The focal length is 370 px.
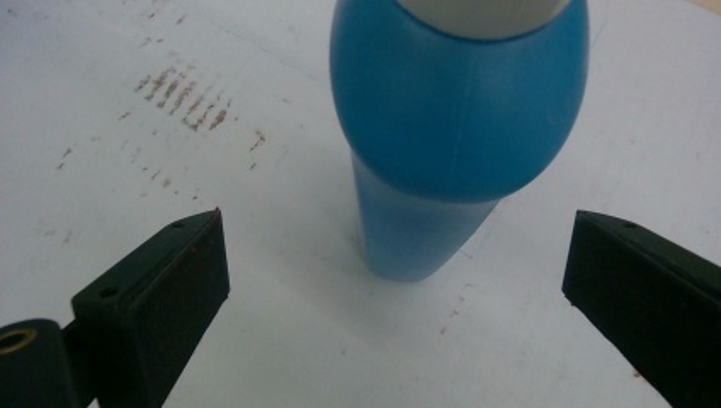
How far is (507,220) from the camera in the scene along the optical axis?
0.226m

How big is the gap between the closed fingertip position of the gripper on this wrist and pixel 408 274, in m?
0.079

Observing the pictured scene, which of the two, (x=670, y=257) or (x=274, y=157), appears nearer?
(x=670, y=257)

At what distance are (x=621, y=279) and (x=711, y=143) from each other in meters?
0.242

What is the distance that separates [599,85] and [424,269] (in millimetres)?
193

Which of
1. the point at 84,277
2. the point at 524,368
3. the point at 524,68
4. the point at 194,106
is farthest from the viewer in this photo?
the point at 194,106

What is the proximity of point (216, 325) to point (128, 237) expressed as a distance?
82mm

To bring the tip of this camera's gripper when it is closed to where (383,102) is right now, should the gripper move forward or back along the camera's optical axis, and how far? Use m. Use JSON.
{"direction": "back", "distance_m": 0.045}

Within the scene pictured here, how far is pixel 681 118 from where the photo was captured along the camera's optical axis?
243mm

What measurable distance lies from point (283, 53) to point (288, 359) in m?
0.206

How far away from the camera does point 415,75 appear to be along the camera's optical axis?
0.206 feet

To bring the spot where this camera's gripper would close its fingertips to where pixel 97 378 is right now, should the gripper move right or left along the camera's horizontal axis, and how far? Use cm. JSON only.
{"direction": "left", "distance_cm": 5.2}

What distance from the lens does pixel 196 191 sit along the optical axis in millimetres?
238

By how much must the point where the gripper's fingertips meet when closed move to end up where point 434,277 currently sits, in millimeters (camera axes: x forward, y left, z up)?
(105, -35, -37)

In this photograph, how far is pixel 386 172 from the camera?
7.3cm

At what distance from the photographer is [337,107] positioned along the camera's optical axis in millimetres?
77

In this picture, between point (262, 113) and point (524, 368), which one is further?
point (262, 113)

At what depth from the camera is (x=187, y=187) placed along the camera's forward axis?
0.784 ft

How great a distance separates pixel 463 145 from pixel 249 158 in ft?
0.656

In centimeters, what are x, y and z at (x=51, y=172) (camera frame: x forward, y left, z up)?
(24.6, 20.7, 2.1)

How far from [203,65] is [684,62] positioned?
0.340 metres

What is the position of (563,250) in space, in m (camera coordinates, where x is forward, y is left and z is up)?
(0.220, -0.122, -0.028)

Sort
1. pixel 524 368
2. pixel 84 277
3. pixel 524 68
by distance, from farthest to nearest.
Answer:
pixel 84 277
pixel 524 368
pixel 524 68

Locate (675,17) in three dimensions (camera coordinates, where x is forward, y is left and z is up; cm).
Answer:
(26.8, -23.0, 13.5)

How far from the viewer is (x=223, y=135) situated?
0.249 m

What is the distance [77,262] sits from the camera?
0.227 m

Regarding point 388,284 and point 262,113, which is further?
point 262,113
